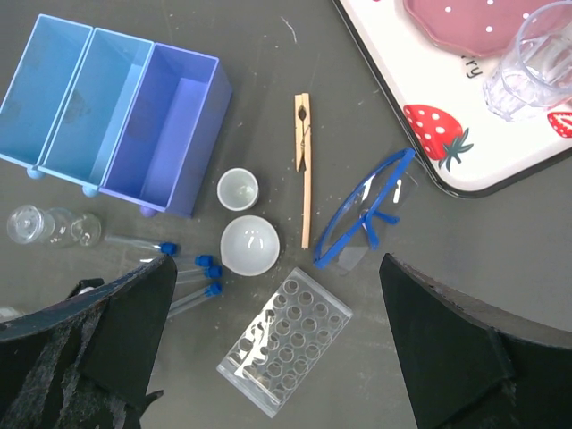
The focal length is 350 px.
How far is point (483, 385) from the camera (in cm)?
7.4
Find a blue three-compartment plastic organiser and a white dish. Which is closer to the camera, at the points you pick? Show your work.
Blue three-compartment plastic organiser: at (113, 113), depth ~ 44.0 cm
White dish: at (248, 240), depth ~ 39.0 cm
Comparison: 39.0 < 44.0
Closer to the camera: white dish
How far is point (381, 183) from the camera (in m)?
0.39
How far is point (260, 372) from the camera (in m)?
0.39
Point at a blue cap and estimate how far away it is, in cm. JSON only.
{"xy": [213, 290], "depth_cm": 39.4}
